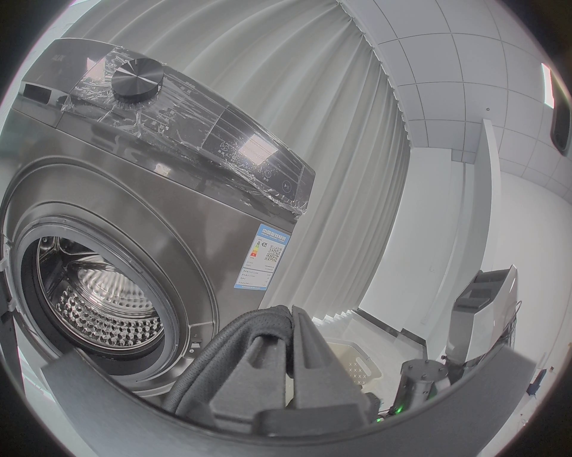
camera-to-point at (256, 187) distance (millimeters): 195
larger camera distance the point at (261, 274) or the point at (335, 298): point at (335, 298)
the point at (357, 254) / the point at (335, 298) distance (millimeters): 506
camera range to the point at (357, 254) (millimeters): 1476
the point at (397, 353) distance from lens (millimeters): 1119
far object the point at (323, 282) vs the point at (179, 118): point at (323, 282)
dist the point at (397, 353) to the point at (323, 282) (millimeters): 1238
